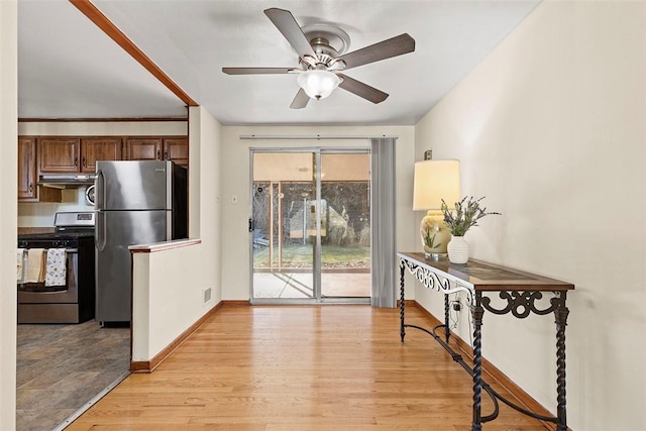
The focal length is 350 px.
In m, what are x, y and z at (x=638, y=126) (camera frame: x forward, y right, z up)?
(1.35, 1.23, 0.35)

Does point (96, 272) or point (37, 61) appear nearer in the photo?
point (37, 61)

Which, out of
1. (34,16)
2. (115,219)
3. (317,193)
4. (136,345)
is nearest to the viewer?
(34,16)

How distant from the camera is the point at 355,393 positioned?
7.31 ft

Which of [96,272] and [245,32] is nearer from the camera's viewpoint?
[245,32]

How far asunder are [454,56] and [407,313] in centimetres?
281

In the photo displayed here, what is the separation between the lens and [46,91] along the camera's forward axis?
11.0 feet

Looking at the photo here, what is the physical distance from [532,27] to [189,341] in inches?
138

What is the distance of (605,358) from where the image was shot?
1.52m

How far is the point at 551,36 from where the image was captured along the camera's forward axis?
6.08ft

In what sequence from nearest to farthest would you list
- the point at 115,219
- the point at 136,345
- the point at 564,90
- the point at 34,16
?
the point at 564,90
the point at 34,16
the point at 136,345
the point at 115,219

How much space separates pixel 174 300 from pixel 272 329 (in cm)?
101

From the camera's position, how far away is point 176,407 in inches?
81.9

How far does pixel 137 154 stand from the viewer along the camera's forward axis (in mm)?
4172

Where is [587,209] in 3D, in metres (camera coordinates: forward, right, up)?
(1.59, 1.22, 0.03)

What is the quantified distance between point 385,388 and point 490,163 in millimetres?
1732

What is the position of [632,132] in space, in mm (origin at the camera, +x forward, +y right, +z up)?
(1376, 1228, 328)

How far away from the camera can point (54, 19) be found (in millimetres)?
2143

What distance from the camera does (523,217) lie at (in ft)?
6.88

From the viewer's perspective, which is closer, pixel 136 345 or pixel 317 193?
pixel 136 345

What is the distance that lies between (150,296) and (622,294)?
9.12 ft

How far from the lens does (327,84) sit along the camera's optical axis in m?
2.20

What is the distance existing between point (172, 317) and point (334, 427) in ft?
5.78
